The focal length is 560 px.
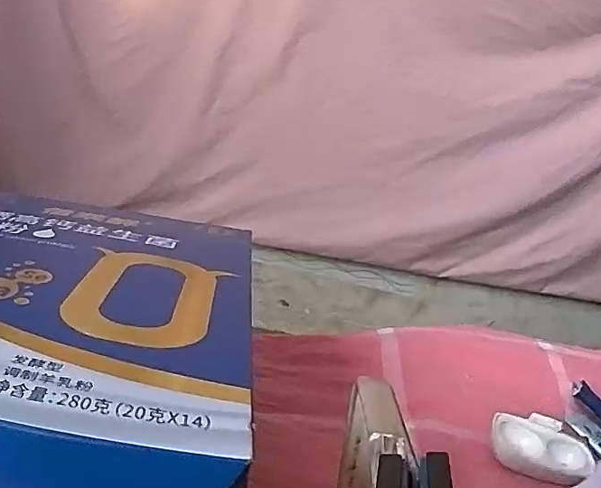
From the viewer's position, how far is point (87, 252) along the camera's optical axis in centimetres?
18.5

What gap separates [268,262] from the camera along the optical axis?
1229mm

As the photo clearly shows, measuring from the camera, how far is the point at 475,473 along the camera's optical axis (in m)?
0.21

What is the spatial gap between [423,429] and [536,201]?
0.98 m

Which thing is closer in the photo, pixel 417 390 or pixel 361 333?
pixel 417 390

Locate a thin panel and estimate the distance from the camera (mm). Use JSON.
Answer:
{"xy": [371, 434], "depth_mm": 125}

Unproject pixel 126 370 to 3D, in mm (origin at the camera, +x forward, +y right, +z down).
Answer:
(117, -39, 27)

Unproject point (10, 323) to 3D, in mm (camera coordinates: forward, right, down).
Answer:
(124, -73, 17)

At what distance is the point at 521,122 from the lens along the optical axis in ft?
3.47

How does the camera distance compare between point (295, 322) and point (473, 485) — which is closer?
point (473, 485)

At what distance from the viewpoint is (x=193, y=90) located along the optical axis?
1060mm

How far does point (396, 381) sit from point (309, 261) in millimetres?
950

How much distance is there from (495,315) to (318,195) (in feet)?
1.69

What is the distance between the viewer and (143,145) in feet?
3.58

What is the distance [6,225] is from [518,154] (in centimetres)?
105.9

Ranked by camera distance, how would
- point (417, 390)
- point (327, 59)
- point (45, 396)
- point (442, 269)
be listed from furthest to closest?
1. point (442, 269)
2. point (327, 59)
3. point (417, 390)
4. point (45, 396)

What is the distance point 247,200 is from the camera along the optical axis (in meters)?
1.14

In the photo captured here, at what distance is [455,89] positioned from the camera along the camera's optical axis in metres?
1.05
